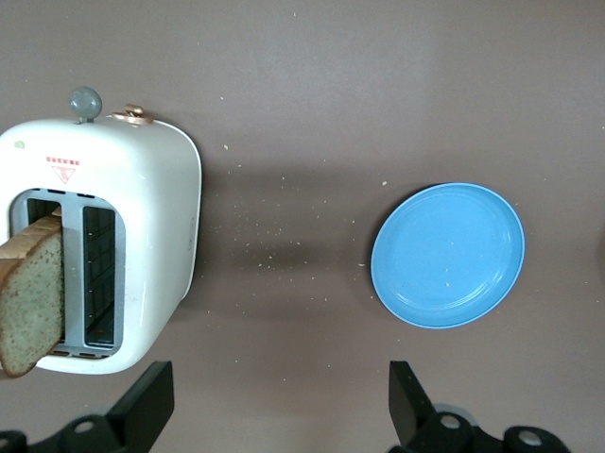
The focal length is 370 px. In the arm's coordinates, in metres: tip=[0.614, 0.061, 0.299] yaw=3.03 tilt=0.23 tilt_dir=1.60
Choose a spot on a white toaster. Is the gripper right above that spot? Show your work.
White toaster: pixel (142, 236)
Where the gripper would land: (288, 203)
Error right in the picture ~ -0.115 m
Error up in the picture ~ 0.015 m, ignoring height (the point only appears below the landing spot because of the viewpoint)
Picture right, in the arm's axes = (cos(yaw), sin(yaw)) = (cos(3.03), sin(3.03)) = (-0.994, 0.111)
Picture up, in the arm's axes = (-sin(yaw), cos(yaw)) = (-0.111, -0.994)
Move = error right * picture right + error up * picture up = -0.115 * (-0.994, 0.111) + 0.015 * (-0.111, -0.994) = (0.113, -0.028) m
Goal = tip + move = (0.614, 0.061) + (0.113, -0.028) = (0.727, 0.033) m
Distance to move = sqrt(0.113**2 + (-0.028)**2) = 0.116 m
Lined up (within 0.02 m)? 0.116 >= 0.02, so no
